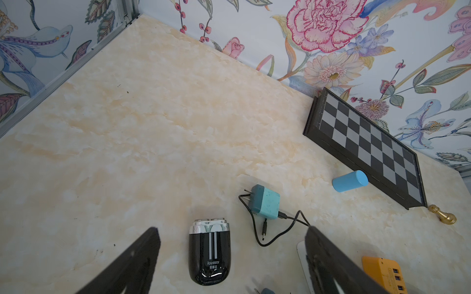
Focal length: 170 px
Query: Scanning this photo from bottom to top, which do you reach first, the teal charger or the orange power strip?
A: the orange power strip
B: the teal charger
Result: A
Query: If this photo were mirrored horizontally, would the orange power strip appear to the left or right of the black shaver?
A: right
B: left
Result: B
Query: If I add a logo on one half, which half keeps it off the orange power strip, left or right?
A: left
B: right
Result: A
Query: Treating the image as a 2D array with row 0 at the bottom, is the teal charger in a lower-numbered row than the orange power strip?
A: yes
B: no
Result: B
